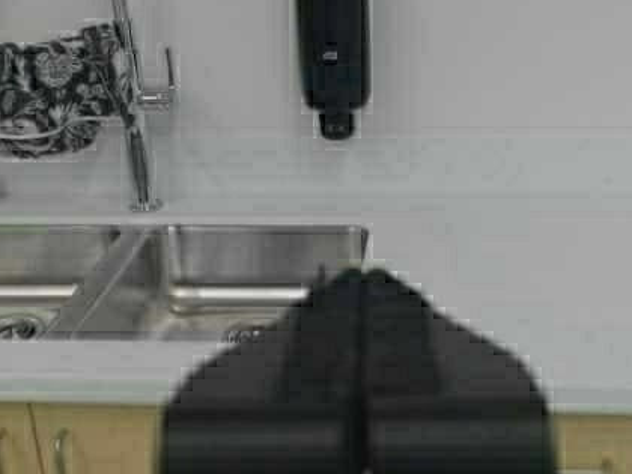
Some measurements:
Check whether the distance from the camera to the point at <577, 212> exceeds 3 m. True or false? false
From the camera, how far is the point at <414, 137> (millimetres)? I'd estimate 1441 mm.
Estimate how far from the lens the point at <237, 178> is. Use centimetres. The depth is 150.2 cm.
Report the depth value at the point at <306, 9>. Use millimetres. I'd estimate 1312 mm.
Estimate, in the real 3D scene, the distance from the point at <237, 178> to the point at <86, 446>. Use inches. Roughly 21.1 in in a straight line.
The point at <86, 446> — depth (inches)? 43.1 in or so.
